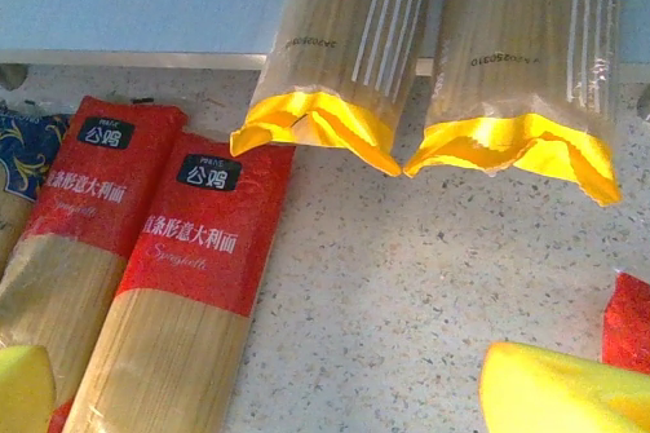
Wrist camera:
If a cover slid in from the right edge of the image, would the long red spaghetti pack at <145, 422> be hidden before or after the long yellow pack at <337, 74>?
After.
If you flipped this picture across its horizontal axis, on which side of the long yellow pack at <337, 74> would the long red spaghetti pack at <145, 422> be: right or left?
Left.
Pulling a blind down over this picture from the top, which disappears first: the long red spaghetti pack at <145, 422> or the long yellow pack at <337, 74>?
The long yellow pack.
